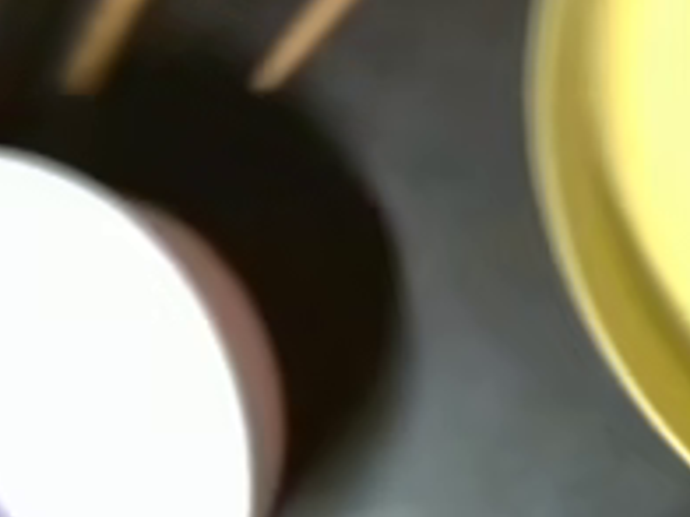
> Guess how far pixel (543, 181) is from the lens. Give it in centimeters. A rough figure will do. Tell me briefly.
Looking through the camera, pixel (543, 181) is about 21 cm away.
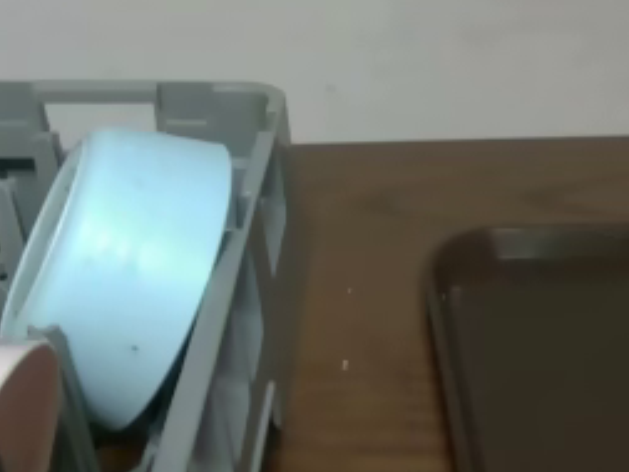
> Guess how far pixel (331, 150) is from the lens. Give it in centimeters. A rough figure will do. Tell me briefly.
Looking through the camera, pixel (331, 150) is about 61 cm away.
